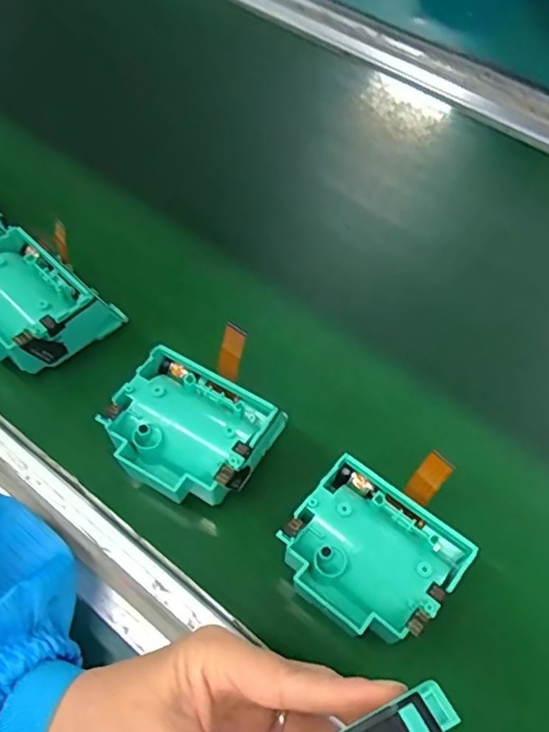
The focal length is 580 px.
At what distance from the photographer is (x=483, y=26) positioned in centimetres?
54.5

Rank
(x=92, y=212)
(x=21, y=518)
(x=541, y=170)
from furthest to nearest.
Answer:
(x=541, y=170) → (x=92, y=212) → (x=21, y=518)

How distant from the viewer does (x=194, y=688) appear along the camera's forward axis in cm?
19.5

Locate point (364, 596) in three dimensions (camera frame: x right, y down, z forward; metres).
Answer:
(0.040, 0.103, 0.251)

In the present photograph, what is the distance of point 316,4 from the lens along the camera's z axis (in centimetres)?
55.1

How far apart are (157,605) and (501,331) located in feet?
2.032

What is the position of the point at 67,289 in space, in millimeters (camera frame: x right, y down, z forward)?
(-124, -44, 352)

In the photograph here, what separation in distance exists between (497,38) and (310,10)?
0.521ft

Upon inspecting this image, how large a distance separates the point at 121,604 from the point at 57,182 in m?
0.339

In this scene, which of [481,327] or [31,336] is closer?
[31,336]

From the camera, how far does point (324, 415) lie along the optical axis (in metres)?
0.797

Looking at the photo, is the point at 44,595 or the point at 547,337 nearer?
the point at 44,595

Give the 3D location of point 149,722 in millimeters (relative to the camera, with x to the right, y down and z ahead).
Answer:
(-42, 121, 182)

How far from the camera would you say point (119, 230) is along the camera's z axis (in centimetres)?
54.1

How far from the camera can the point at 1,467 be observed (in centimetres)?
30.7

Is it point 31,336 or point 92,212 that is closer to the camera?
point 31,336

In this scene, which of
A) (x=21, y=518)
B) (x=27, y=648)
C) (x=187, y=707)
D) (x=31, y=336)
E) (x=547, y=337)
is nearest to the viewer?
(x=187, y=707)

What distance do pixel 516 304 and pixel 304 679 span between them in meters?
0.667

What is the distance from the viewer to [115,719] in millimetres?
185

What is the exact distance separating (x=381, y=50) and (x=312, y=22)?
2.61 inches

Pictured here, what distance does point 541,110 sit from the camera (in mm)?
477

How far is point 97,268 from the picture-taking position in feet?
1.814

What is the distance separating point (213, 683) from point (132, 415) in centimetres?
13.9
